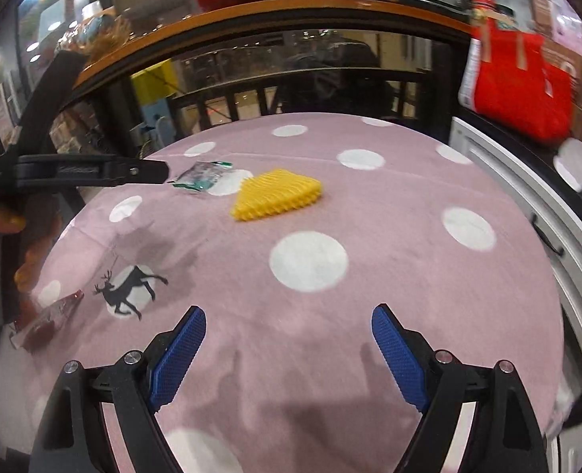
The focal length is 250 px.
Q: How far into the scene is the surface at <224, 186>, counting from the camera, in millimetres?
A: Approx. 333 mm.
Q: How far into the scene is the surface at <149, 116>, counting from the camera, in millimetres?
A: Approx. 967 mm.
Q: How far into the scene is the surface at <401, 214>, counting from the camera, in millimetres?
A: Approx. 249 mm.
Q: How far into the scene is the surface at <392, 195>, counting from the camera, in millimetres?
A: Approx. 275 mm.
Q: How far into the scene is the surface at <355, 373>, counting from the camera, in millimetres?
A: Approx. 142 mm.
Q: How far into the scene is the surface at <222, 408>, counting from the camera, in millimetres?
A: Approx. 131 mm.
